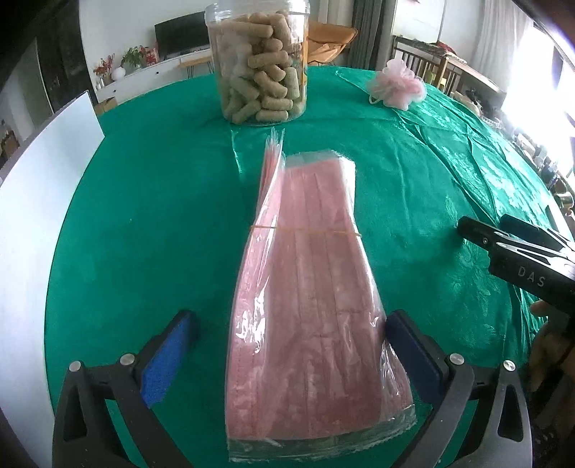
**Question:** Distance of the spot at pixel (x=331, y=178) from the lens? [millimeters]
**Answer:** 141 millimeters.

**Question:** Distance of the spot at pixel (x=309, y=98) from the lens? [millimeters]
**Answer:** 284 millimeters.

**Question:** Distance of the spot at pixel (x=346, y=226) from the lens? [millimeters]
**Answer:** 123 millimeters.

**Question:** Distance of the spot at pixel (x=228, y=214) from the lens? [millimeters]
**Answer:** 154 millimeters.

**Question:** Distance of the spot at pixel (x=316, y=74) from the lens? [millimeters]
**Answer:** 377 millimeters.

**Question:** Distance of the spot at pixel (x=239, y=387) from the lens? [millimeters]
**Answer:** 80 millimeters.

